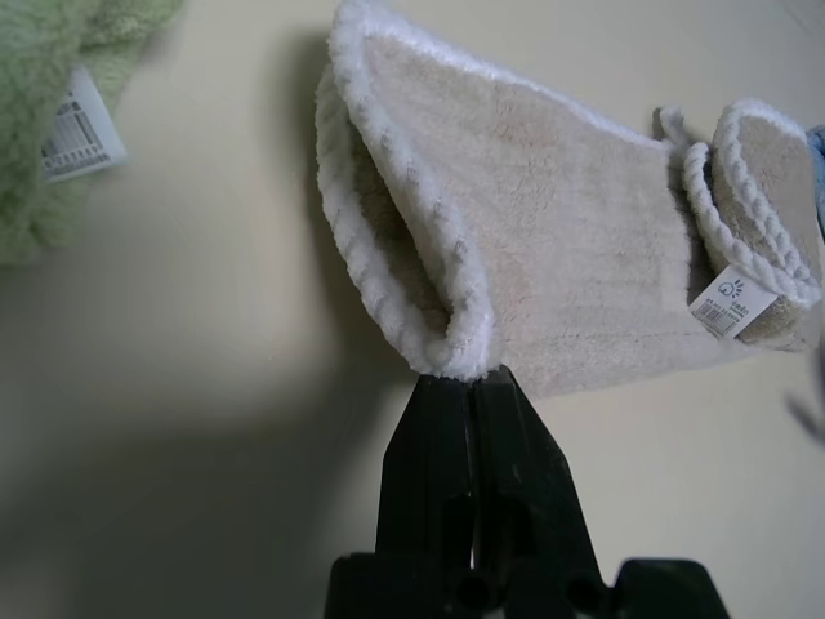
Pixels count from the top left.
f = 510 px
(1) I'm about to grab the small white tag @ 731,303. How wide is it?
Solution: A gripper closing on the small white tag @ 731,303 needs an opening of about 3.1 cm.
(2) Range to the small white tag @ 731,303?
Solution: Along the camera's viewing axis, the small white tag @ 731,303 is 25.7 cm out.
